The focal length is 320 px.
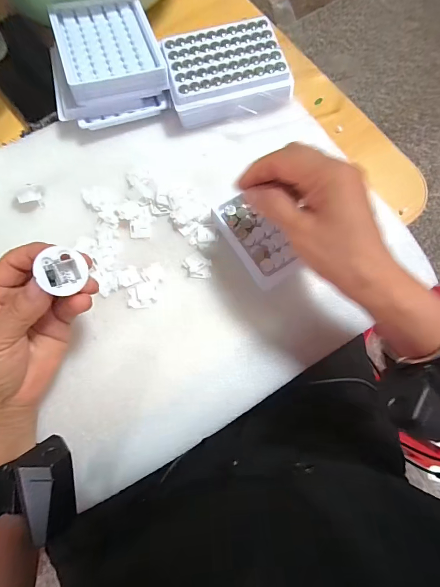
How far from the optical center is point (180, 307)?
11.98 inches

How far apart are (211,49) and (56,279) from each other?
30.3 centimetres

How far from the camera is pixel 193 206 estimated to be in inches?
12.98

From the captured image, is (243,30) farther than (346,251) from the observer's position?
Yes

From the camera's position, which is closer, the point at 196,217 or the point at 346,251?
the point at 346,251

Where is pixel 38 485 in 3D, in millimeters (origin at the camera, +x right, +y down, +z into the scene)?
(-126, 133, 220)

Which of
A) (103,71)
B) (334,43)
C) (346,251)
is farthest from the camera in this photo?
(334,43)

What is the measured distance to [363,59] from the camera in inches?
53.96

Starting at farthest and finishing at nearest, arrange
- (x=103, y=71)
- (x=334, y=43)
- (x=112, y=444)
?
(x=334, y=43) → (x=103, y=71) → (x=112, y=444)

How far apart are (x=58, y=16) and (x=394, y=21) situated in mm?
1733

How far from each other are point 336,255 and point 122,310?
201mm

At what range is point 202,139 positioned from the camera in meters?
0.354

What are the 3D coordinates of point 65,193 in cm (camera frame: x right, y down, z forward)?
(-16.4, -10.6, 33.6)

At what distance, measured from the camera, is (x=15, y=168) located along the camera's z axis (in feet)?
1.127

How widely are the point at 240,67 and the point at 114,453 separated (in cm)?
40.2

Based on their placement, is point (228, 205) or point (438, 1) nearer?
point (228, 205)

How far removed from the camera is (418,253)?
0.323 metres

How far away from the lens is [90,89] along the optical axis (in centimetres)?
32.0

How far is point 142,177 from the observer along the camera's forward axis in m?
0.340

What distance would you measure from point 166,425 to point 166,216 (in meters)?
0.205

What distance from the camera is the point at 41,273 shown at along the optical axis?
0.674ft

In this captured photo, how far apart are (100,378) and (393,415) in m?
0.239

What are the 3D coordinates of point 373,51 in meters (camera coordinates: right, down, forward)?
(0.670, -1.057, 1.384)
